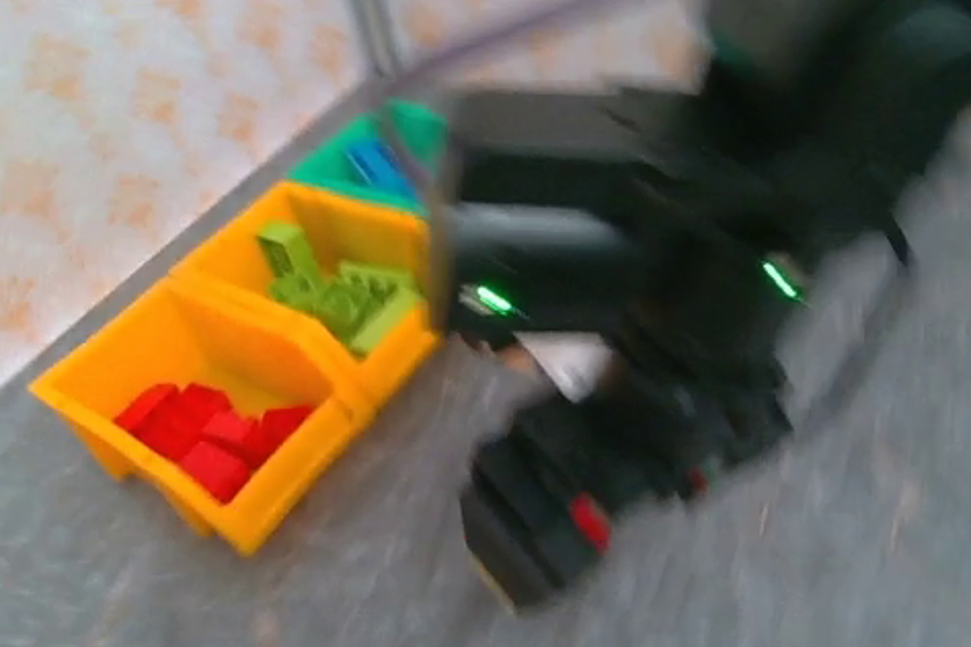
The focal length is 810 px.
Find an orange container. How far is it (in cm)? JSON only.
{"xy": [263, 352], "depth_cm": 52.4}
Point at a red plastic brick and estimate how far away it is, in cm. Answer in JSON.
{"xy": [208, 465], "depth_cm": 49.4}
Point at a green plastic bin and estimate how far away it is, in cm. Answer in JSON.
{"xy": [419, 132], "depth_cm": 65.2}
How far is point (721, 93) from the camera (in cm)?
23.1
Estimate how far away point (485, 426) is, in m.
0.522
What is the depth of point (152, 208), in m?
0.738
